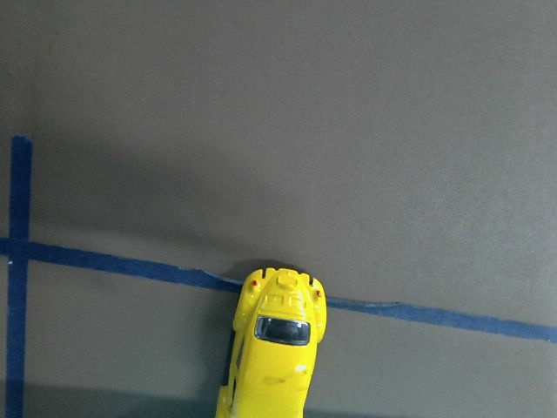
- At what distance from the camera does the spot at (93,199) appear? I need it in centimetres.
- About 20.5 centimetres
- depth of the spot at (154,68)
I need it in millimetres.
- About 191 millimetres
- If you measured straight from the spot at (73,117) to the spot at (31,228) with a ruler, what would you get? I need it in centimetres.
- About 6.2 centimetres
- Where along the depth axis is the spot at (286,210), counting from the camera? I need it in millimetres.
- About 210 millimetres
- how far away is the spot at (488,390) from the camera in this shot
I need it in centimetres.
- About 24.0 centimetres
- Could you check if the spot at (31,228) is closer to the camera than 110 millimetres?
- Nope
